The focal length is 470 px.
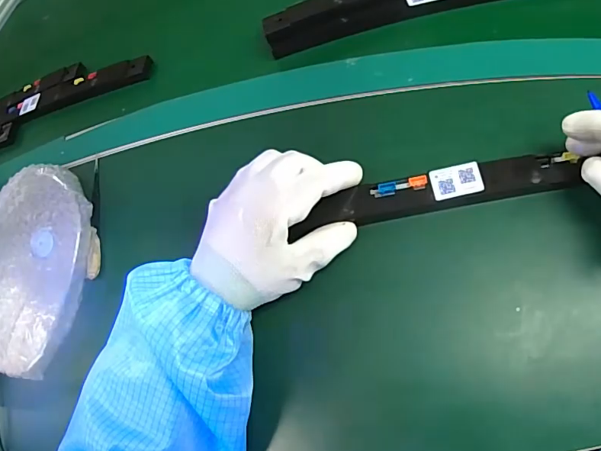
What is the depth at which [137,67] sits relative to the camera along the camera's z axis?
47.9cm

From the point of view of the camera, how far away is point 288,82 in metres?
0.410

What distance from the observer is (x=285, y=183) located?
309 millimetres

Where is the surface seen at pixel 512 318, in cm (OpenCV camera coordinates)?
(14.2, 6.3, 28.9)

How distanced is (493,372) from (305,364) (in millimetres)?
133

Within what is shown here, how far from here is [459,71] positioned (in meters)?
0.356

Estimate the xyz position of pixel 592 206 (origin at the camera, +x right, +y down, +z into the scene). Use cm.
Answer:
(21.1, -1.7, 29.4)

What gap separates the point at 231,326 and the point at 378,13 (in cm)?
29.9

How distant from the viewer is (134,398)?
299mm

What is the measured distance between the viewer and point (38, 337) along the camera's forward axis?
0.381 meters

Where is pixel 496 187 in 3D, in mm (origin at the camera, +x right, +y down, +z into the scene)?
(136, -28, 306)

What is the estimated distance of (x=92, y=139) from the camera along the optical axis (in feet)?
1.530

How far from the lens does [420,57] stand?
14.53 inches

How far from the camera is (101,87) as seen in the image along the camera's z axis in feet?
1.601
